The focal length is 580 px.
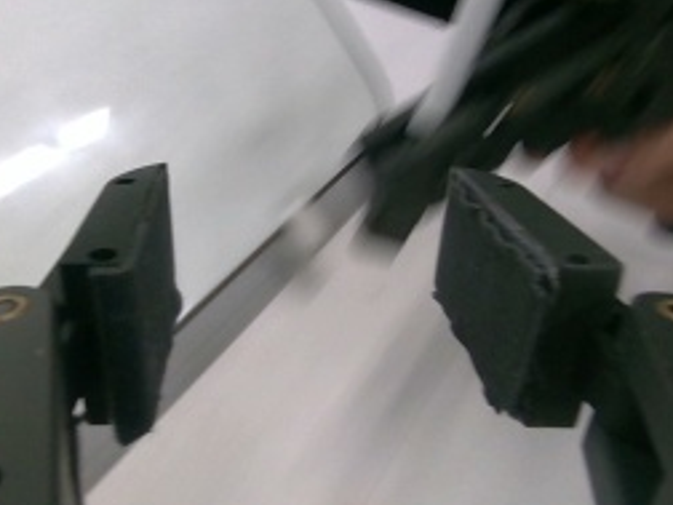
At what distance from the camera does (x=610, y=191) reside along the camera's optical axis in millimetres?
217

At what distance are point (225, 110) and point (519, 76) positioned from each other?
12.4cm

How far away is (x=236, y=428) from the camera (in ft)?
0.741

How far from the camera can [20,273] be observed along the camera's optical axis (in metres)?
0.183

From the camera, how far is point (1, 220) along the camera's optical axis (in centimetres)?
18.3

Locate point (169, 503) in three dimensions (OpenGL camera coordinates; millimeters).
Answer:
(-60, -91, -201)

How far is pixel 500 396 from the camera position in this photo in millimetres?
94

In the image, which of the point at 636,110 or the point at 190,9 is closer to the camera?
the point at 636,110

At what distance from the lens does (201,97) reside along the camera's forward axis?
25.2 centimetres

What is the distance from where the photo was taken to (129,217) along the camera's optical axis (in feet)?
0.297

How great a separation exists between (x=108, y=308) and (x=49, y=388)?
1.9cm

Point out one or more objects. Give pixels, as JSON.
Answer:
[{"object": "marker", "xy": [482, 14]}]

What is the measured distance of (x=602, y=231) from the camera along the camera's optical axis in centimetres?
36.3

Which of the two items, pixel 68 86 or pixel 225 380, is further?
pixel 225 380

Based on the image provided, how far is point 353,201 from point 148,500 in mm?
196

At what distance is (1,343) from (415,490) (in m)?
0.188

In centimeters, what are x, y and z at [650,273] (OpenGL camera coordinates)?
(17.3, -1.2, -34.3)

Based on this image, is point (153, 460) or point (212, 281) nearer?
point (153, 460)
